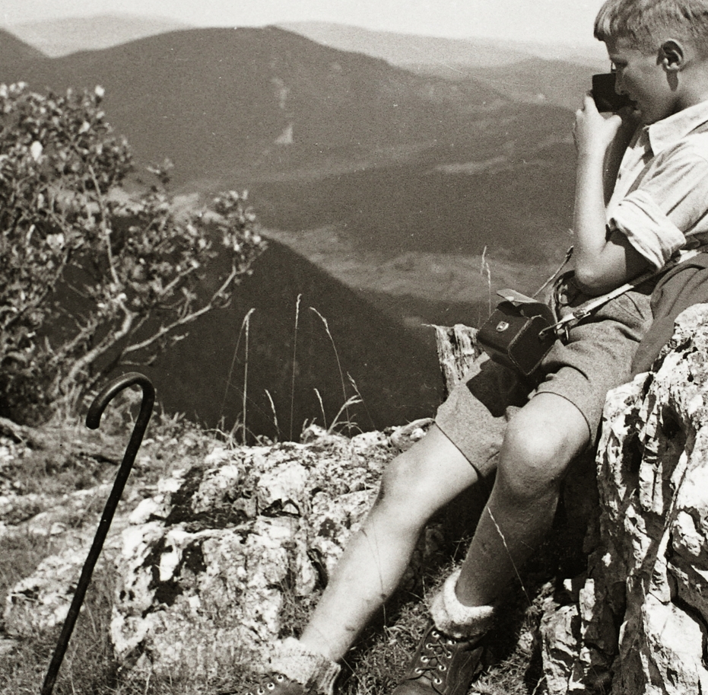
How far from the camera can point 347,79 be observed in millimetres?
11968

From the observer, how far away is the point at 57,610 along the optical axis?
3.90 m

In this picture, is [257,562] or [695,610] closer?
[695,610]

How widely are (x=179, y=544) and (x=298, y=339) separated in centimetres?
405

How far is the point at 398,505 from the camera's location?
2976mm

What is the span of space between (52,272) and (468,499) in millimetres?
4294

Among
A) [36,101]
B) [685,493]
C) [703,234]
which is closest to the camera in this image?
[685,493]

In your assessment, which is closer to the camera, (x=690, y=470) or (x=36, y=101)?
(x=690, y=470)

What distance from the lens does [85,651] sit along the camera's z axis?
354cm

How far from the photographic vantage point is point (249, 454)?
4027 mm

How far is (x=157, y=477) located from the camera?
4.96 meters

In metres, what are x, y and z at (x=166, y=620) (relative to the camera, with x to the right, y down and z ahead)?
(-0.61, 0.89, 3.42)

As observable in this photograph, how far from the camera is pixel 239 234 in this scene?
24.3 feet

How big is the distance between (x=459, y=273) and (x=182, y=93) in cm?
655

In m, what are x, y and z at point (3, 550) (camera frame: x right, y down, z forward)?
(-1.49, 0.85, 4.44)

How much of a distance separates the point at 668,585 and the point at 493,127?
8131mm

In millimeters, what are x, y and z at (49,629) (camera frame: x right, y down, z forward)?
(-1098, 1011, 3809)

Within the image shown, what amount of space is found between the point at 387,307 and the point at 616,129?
4627 mm

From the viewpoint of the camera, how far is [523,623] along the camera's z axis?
311 centimetres

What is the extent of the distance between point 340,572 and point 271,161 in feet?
27.5

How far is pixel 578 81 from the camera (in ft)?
30.9

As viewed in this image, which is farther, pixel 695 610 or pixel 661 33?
pixel 661 33

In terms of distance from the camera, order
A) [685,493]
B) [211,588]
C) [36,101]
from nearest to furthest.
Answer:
1. [685,493]
2. [211,588]
3. [36,101]
